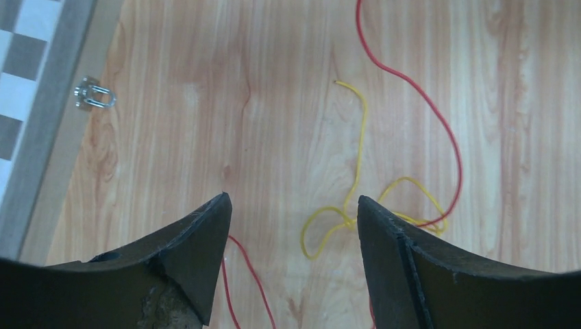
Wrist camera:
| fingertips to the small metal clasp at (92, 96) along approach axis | 108 mm. |
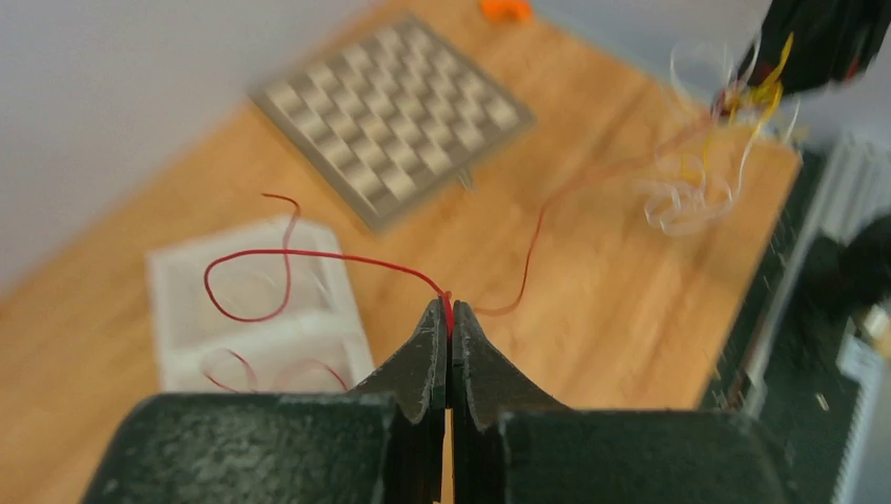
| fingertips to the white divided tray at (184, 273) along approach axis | 202 mm. |
